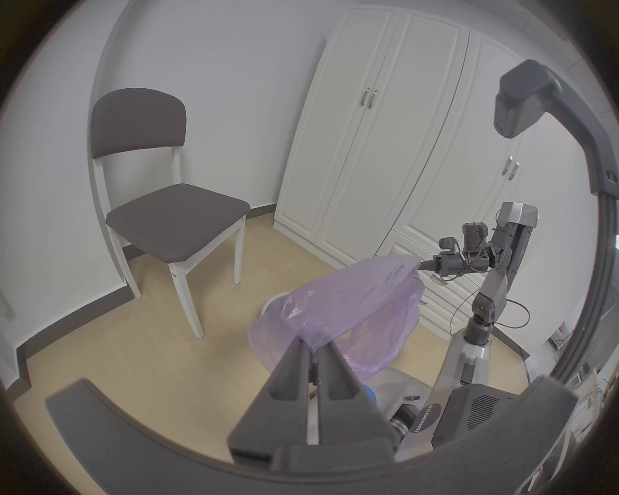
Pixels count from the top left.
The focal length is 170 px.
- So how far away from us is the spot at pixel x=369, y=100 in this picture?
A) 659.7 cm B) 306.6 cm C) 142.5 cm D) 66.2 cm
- D)
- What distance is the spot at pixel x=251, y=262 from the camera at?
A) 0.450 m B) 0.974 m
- B)
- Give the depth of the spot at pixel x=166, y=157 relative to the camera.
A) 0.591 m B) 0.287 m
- A)
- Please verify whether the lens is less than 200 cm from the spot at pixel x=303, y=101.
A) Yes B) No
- A)
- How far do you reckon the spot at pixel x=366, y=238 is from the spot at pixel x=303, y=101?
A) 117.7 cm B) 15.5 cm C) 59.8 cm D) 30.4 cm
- A)
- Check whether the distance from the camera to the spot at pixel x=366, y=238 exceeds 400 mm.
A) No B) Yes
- B)
